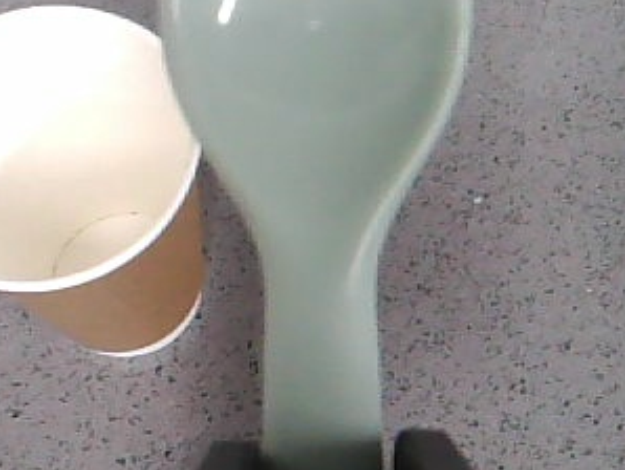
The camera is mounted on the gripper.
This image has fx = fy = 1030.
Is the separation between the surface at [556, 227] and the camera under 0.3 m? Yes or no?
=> no
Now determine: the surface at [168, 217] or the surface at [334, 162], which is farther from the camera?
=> the surface at [168, 217]
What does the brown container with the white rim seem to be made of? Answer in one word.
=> Paper
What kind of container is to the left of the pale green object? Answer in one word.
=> Cup
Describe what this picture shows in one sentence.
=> A pale green spoon is held by a dark gripper above a speckled grey surface, with an empty brown and white cup to its left.
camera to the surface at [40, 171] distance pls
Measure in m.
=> 0.371 m
